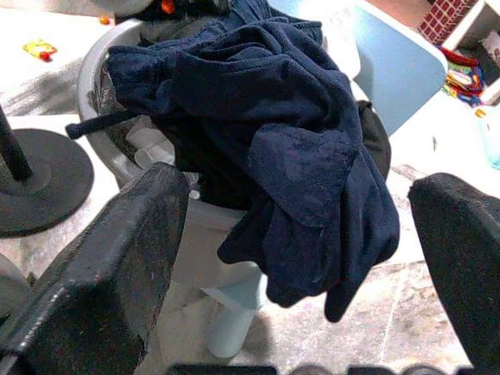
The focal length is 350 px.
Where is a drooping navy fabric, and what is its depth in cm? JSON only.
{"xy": [302, 191], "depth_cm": 22.4}
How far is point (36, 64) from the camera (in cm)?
107.1
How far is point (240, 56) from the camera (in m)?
0.26
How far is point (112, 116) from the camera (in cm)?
31.0
